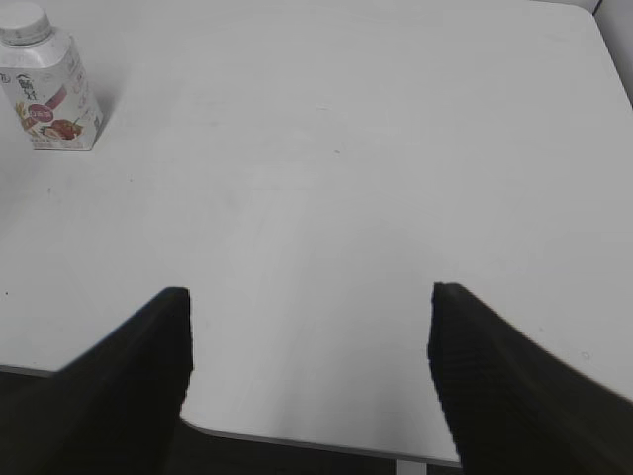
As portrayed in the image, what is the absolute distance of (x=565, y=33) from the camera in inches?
24.58

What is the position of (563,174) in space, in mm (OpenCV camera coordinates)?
(240, -44, 479)

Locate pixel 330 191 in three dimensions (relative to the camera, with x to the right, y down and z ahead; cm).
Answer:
(1.1, -2.6, 45.3)

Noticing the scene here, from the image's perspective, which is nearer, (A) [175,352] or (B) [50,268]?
(A) [175,352]

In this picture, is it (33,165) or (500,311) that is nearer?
(500,311)

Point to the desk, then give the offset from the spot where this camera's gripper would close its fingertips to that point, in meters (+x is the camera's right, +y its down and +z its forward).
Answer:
(397, 198), offset (0.074, -0.045, 0.331)

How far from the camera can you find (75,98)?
42.9cm

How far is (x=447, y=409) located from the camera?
111mm

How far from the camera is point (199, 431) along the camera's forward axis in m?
0.344

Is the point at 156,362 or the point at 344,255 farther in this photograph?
the point at 344,255

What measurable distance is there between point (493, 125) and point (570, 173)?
0.298 feet

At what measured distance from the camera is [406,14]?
633mm

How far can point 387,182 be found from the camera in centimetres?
46.3

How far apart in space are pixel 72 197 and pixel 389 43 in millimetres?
396

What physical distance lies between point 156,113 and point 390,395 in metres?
0.356

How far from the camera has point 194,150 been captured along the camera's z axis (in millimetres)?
474

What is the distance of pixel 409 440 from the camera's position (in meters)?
0.329

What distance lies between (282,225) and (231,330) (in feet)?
0.342
